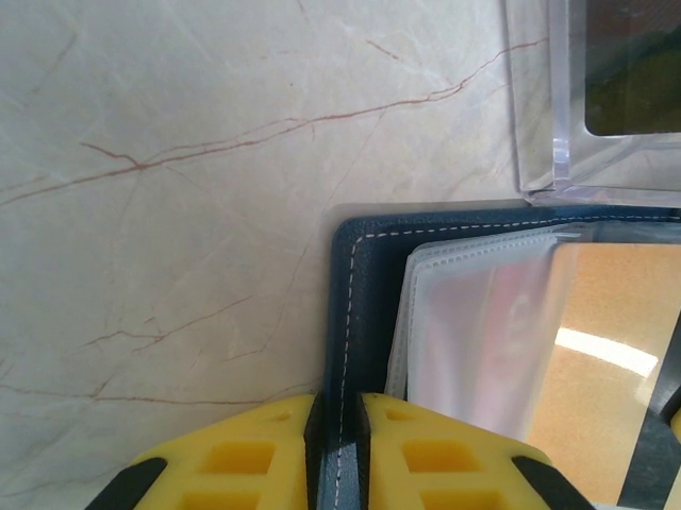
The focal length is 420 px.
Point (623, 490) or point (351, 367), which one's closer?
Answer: point (351, 367)
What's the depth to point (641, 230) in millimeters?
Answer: 107
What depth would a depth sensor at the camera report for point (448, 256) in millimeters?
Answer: 86
